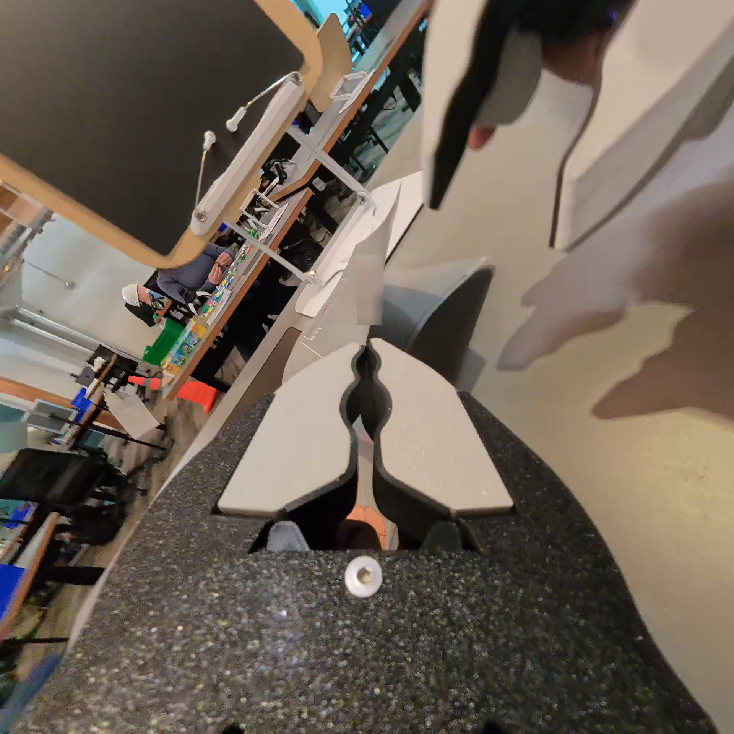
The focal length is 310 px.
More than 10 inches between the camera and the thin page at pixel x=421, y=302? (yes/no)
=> no
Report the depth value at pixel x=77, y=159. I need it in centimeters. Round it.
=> The depth is 30 centimeters.
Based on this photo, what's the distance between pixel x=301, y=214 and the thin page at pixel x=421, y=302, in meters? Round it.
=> Best guess: 4.08 meters.
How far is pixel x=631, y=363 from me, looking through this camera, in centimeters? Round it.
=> About 14 centimeters from the camera.
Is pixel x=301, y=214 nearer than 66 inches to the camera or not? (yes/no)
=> no
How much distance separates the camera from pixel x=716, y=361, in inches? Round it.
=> It's 5 inches away.
